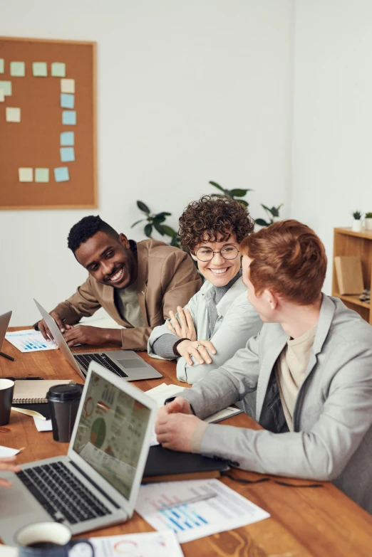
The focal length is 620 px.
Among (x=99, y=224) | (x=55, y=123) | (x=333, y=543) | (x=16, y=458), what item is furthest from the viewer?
(x=55, y=123)

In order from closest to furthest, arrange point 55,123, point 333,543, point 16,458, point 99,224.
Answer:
point 333,543
point 16,458
point 99,224
point 55,123

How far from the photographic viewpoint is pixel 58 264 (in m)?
4.43

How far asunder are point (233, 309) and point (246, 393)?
0.39 metres

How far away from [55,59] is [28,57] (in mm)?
175

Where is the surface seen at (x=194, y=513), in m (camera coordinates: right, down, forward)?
(0.02, 0.42, 1.10)

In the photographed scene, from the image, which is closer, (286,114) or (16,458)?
(16,458)

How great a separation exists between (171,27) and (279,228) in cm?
347

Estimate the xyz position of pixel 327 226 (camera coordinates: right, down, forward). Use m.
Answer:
(0.99, -0.37, 4.35)

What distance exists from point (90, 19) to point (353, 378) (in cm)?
370

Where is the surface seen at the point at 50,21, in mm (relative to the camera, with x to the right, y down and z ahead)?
(-914, -1741, 4188)

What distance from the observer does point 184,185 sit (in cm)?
460

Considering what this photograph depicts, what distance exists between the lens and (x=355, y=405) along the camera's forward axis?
1.26 m

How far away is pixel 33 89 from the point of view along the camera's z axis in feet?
13.9

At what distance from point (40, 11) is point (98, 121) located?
0.81 metres

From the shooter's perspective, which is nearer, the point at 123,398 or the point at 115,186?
the point at 123,398

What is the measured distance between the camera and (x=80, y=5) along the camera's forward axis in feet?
13.8

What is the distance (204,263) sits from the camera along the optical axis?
2072 millimetres

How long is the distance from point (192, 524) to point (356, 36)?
11.8 feet

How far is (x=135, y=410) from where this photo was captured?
1.09 meters

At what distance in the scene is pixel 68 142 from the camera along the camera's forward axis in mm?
4340

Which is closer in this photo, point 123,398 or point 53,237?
point 123,398

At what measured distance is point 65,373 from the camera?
201cm
